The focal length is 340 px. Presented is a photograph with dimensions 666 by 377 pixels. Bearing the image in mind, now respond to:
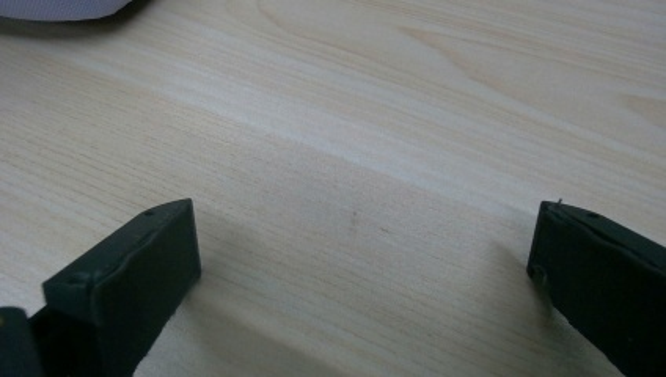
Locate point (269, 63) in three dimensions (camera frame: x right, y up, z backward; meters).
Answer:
(-0.025, 0.049, -0.135)

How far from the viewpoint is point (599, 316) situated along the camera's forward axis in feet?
0.22

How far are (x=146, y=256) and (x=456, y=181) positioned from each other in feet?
0.30

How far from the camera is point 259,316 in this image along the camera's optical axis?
0.09 m

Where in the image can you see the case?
[63,7]

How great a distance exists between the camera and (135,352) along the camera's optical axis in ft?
0.20

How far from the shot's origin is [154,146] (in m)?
0.12

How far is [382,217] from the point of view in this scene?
10.6 centimetres

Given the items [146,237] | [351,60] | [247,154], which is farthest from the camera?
[351,60]

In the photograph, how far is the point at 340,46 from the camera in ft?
0.46

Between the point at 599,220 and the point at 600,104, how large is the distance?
8.2cm

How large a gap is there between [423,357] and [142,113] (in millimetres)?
122

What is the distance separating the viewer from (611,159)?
4.57 inches

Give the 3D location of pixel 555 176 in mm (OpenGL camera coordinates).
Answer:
(74, 4, -113)

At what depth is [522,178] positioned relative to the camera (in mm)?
113

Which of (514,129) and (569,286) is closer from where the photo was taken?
(569,286)

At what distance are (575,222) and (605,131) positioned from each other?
0.07 m

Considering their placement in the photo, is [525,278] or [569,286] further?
[525,278]
